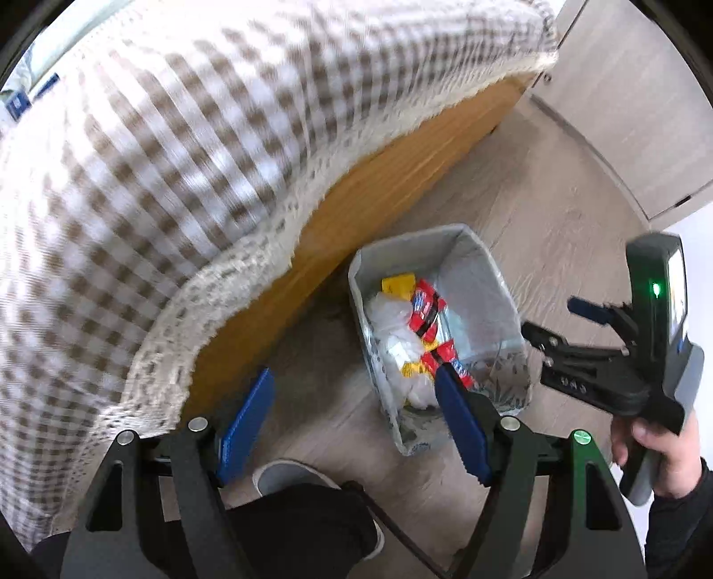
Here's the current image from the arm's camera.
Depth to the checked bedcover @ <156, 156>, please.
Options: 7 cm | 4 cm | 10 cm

7 cm

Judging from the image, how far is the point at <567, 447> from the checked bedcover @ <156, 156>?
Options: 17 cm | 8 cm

17 cm

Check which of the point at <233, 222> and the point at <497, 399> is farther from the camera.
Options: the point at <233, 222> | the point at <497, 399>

the point at <497, 399>

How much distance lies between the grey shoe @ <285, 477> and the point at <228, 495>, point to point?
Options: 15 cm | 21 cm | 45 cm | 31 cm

15 cm

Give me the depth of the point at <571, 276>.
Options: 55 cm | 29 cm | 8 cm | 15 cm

55 cm

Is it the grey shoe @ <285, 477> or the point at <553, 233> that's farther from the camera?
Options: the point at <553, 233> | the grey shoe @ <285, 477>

the point at <553, 233>

